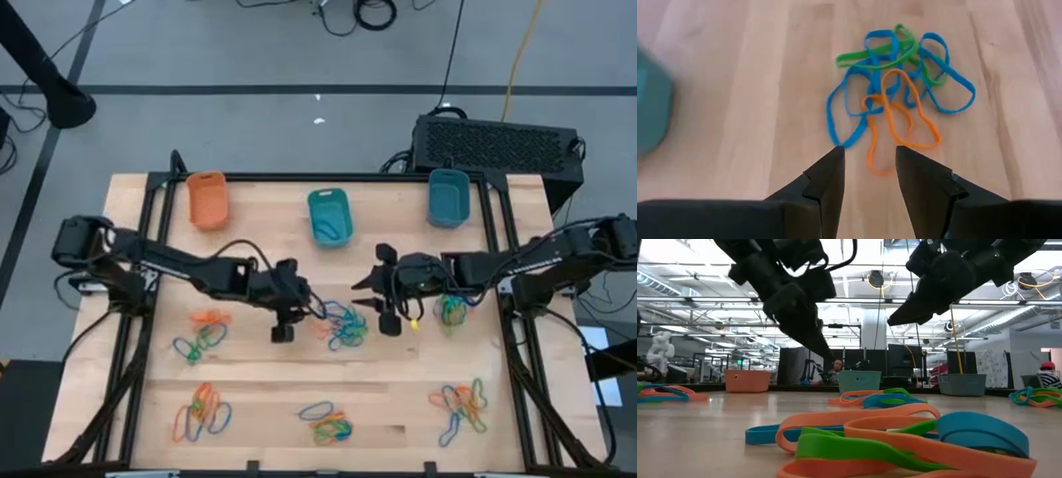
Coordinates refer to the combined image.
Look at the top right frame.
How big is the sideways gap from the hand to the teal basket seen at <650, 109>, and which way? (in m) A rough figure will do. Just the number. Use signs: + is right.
-0.17
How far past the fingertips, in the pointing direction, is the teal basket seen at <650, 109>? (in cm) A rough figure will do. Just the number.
7
